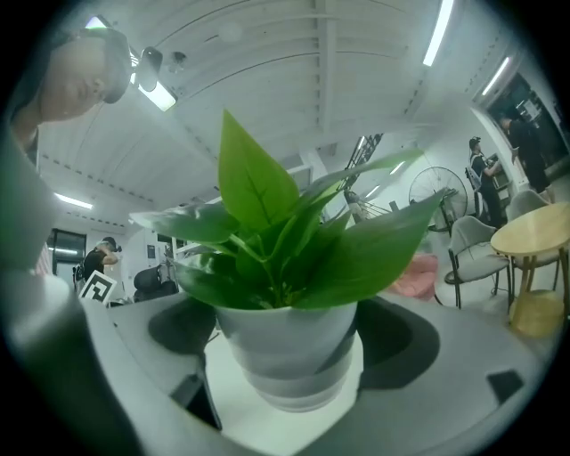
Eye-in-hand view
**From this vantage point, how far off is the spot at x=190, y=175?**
Somewhere near 204.3 cm.

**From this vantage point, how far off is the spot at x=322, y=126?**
Somewhere near 179.0 cm.

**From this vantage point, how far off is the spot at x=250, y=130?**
Somewhere near 173.0 cm.

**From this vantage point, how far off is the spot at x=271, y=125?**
Somewhere near 174.2 cm.

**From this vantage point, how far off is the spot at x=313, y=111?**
Somewhere near 164.9 cm.

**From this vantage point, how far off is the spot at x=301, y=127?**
Somewhere near 191.3 cm.

